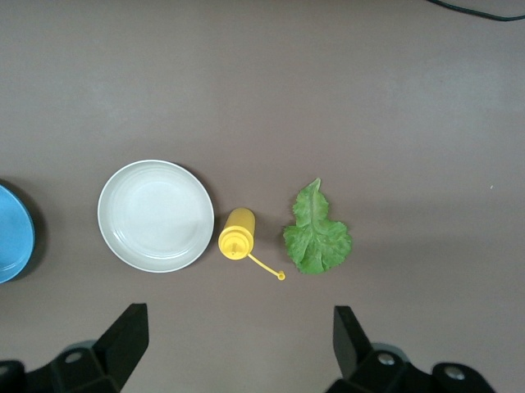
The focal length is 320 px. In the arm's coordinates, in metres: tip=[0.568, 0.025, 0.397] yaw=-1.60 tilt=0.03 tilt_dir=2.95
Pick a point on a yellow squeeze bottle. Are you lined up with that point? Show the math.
Yellow squeeze bottle: at (235, 239)
Going straight down, the gripper lands at: (257, 198)
Error right in the picture ≈ -0.026 m
Error up in the picture ≈ -0.032 m
Picture right, in the arm's axes = (cos(yaw), sin(yaw)) = (cos(-1.60), sin(-1.60)) = (-0.029, -1.000)
Picture up, in the arm's axes = (-sin(yaw), cos(yaw)) = (1.000, -0.029)
Move = error right · picture right + error up · picture up = -0.026 · (-0.029, -1.000) + (-0.032) · (1.000, -0.029) = (-0.031, 0.027) m
Target = tip + move = (0.568, 0.025) + (-0.031, 0.027) = (0.537, 0.052) m
Distance to move = √((-0.031)² + 0.027²) = 0.041 m
Lined up (within 0.02 m)? 0.041 ≥ 0.02, so no
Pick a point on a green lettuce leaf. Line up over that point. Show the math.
Green lettuce leaf: at (317, 241)
Going straight down, the gripper lands at: (257, 198)
Error right in the picture ≈ 0.106 m
Error up in the picture ≈ -0.078 m
Picture right, in the arm's axes = (cos(yaw), sin(yaw)) = (cos(-1.60), sin(-1.60)) = (-0.029, -1.000)
Picture up, in the arm's axes = (-sin(yaw), cos(yaw)) = (1.000, -0.029)
Move = error right · picture right + error up · picture up = 0.106 · (-0.029, -1.000) + (-0.078) · (1.000, -0.029) = (-0.081, -0.104) m
Target = tip + move = (0.568, 0.025) + (-0.081, -0.104) = (0.487, -0.079) m
Distance to move = √((-0.081)² + (-0.104)²) = 0.132 m
Lined up before moving (within 0.02 m)? 0.132 ≥ 0.02, so no
